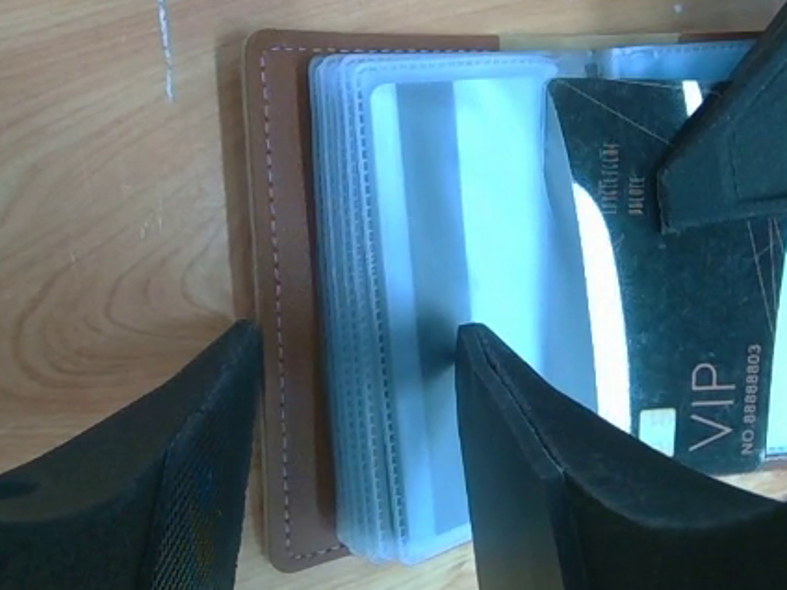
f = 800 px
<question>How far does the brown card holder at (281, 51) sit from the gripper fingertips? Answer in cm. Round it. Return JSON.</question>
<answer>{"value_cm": 5}</answer>
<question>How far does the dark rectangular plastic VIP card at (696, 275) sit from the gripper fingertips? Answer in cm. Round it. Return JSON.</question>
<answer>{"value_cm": 7}</answer>
